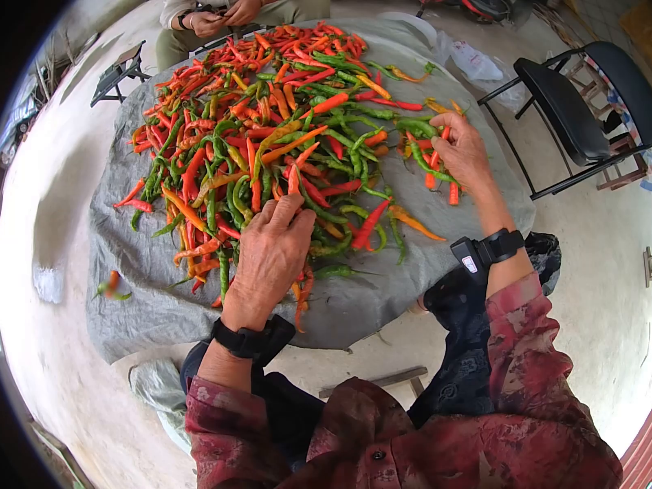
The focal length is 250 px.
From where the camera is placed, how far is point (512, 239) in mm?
238

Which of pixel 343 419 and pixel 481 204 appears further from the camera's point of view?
pixel 343 419

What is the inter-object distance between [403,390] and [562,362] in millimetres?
601

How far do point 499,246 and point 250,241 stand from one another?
0.927 ft

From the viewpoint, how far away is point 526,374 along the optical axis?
0.571 feet

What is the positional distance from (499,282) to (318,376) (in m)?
0.62

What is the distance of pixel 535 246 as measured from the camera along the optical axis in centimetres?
65.9

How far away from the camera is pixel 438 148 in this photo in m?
0.29

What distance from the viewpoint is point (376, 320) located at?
1.103 feet

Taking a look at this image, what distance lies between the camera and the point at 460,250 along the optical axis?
0.29 m

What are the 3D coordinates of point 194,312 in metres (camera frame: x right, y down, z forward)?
(-0.189, 0.092, 0.310)

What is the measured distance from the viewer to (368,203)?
1.223ft

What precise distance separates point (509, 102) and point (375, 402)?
4.740 ft

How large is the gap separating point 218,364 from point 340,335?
170 mm

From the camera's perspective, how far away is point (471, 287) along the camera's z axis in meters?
0.34

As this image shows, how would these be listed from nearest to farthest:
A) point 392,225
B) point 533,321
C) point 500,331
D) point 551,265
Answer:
point 533,321 < point 500,331 < point 392,225 < point 551,265

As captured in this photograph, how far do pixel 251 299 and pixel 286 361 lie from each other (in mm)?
552

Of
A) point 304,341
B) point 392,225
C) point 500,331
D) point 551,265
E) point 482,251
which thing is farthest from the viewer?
point 551,265

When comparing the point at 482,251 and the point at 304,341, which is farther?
the point at 304,341

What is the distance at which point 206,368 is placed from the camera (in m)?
0.23

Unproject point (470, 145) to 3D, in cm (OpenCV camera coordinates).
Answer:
(17.5, -12.7, 25.7)

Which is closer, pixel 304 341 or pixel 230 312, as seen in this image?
pixel 230 312

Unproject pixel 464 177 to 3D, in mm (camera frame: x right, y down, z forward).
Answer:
(165, -84, 263)
